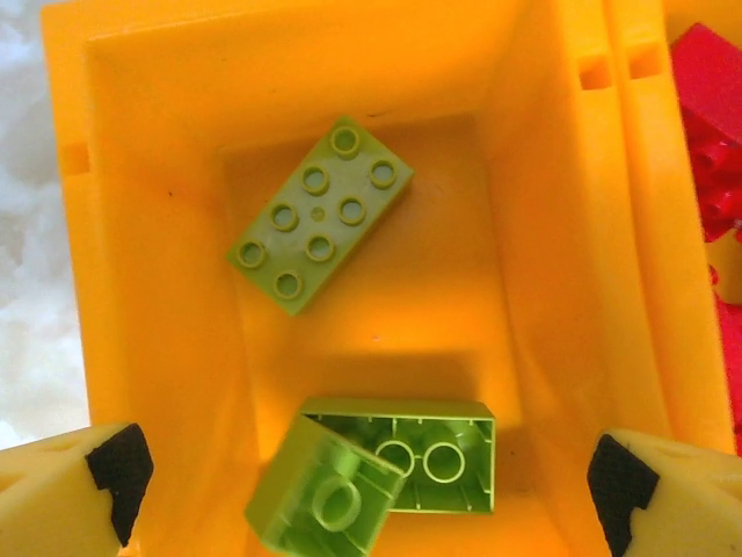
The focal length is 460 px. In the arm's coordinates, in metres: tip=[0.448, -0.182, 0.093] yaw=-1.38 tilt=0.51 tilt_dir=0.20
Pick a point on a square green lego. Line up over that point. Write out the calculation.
Square green lego: at (326, 493)
Going straight down, the gripper lands at: (367, 391)
Error right in the picture ≈ -0.010 m
Error up in the picture ≈ -0.021 m
Picture right, in the arm's axes = (cos(yaw), sin(yaw)) = (cos(-1.38), sin(-1.38)) = (0.190, -0.982)
Picture up, in the arm's axes = (-sin(yaw), cos(yaw)) = (0.982, 0.190)
Move = error right * picture right + error up * picture up = -0.010 * (0.190, -0.982) + (-0.021) * (0.982, 0.190) = (-0.023, 0.006) m
New position = tip + move = (0.448, -0.182) + (-0.023, 0.006) = (0.425, -0.176) m
Distance to move = sqrt((-0.023)^2 + 0.006^2) = 0.024 m
Lined up already (within 0.02 m)? 0.024 >= 0.02, so no
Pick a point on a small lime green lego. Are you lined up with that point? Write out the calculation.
Small lime green lego: at (349, 179)
Going straight down, the gripper lands at: (367, 391)
Error right in the picture ≈ -0.006 m
Error up in the picture ≈ 0.071 m
Picture right, in the arm's axes = (cos(yaw), sin(yaw)) = (cos(-1.38), sin(-1.38)) = (0.190, -0.982)
Picture up, in the arm's axes = (-sin(yaw), cos(yaw)) = (0.982, 0.190)
Move = error right * picture right + error up * picture up = -0.006 * (0.190, -0.982) + 0.071 * (0.982, 0.190) = (0.069, 0.019) m
New position = tip + move = (0.448, -0.182) + (0.069, 0.019) = (0.517, -0.163) m
Distance to move = sqrt(0.069^2 + 0.019^2) = 0.072 m
Lined up (within 0.02 m)? 0.072 >= 0.02, so no
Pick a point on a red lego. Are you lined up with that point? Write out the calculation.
Red lego: at (707, 63)
Going straight down, the gripper lands at: (367, 391)
Error right in the picture ≈ 0.085 m
Error up in the picture ≈ 0.090 m
Picture right, in the arm's axes = (cos(yaw), sin(yaw)) = (cos(-1.38), sin(-1.38)) = (0.190, -0.982)
Picture up, in the arm's axes = (-sin(yaw), cos(yaw)) = (0.982, 0.190)
Move = error right * picture right + error up * picture up = 0.085 * (0.190, -0.982) + 0.090 * (0.982, 0.190) = (0.105, -0.066) m
New position = tip + move = (0.448, -0.182) + (0.105, -0.066) = (0.553, -0.248) m
Distance to move = sqrt(0.105^2 + (-0.066)^2) = 0.124 m
Lined up (within 0.02 m)? 0.124 >= 0.02, so no
